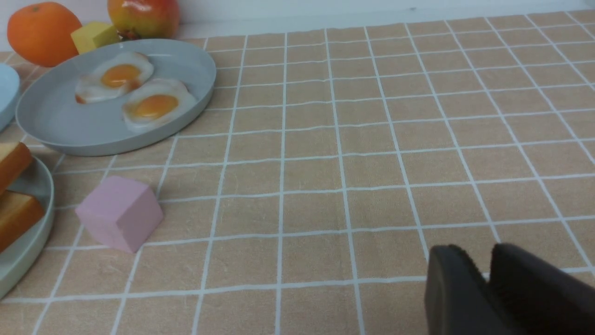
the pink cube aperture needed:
0.047 m
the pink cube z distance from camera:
0.267 m
